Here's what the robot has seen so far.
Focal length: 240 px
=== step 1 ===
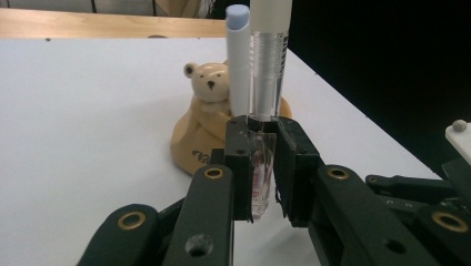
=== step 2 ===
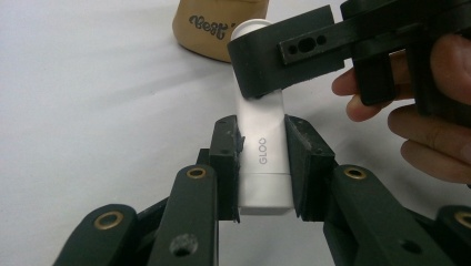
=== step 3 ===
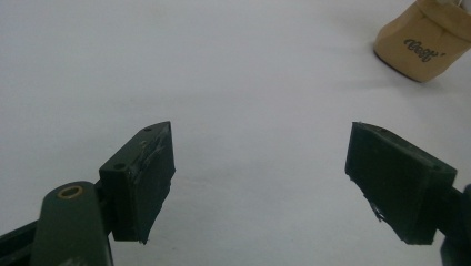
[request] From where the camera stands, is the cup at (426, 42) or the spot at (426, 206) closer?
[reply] The spot at (426, 206).
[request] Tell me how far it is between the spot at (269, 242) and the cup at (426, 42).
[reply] 26.4 cm.
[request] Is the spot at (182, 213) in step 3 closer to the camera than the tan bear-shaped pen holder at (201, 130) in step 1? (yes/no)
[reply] Yes.
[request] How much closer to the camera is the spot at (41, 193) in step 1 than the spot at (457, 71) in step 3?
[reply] 17.1 cm.
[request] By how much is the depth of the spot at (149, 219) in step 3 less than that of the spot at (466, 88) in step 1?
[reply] 54.7 cm.
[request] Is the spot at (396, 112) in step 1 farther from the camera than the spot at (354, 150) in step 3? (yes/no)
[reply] Yes.
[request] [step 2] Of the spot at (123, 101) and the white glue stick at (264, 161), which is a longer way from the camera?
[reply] The spot at (123, 101).
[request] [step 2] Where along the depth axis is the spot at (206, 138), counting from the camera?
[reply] 16.8 cm.
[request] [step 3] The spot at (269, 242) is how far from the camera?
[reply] 13.8 cm.
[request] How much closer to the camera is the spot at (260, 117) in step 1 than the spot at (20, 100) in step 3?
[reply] 4.8 cm.
